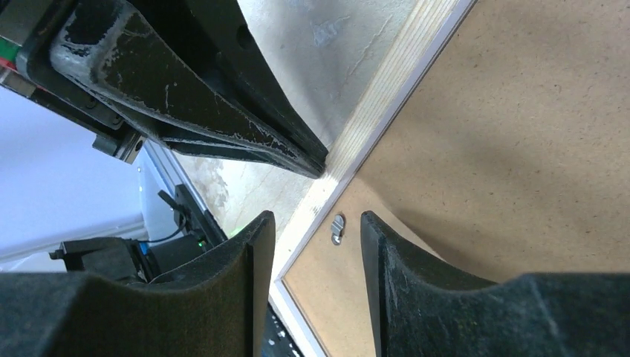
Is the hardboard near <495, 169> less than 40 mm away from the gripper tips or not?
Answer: no
